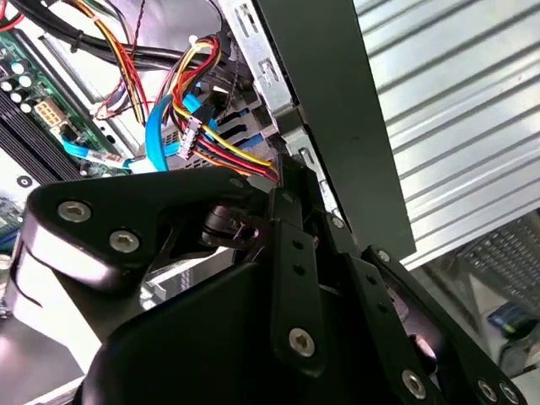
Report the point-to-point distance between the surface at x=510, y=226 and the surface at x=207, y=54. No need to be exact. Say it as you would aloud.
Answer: Sixty-six centimetres.
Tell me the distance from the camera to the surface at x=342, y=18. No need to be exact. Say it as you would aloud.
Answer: Thirteen centimetres.
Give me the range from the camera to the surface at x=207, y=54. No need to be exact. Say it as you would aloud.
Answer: Twenty-two centimetres.
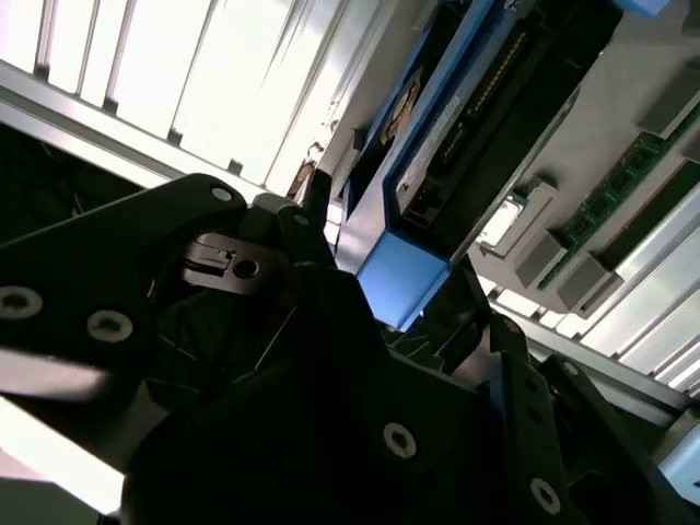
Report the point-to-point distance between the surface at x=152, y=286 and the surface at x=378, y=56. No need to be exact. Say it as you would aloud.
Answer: Twenty centimetres.
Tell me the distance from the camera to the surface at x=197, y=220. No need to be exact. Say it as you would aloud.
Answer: Nine centimetres.
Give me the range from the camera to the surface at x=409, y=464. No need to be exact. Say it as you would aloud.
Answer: Six centimetres.
